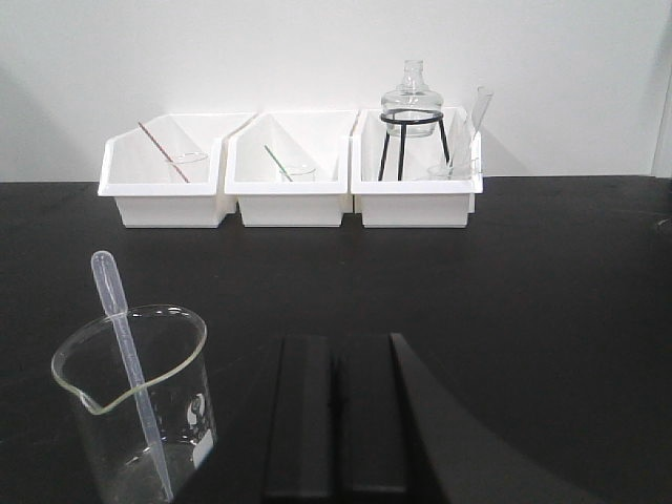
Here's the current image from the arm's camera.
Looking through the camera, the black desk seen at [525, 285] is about 0.505 m away.
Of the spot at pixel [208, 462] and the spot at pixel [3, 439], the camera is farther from the spot at pixel [3, 439].
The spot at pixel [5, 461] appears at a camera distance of 0.324 m.
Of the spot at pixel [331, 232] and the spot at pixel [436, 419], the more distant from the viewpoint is the spot at pixel [331, 232].
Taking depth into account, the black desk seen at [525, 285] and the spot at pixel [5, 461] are 0.439 m apart.
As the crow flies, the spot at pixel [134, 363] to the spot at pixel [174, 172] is 0.478 m.
